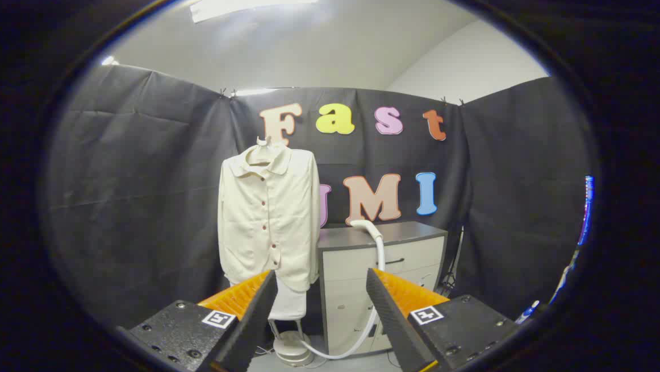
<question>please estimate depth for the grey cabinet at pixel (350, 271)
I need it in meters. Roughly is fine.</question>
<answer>0.62</answer>
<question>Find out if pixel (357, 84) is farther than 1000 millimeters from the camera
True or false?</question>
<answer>True.</answer>
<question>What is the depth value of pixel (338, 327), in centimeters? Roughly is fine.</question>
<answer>60</answer>
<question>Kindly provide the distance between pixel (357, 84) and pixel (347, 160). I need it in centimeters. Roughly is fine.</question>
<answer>205</answer>
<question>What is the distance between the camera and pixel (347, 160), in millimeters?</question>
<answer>1085</answer>
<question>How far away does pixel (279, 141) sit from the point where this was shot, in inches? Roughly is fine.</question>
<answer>42</answer>
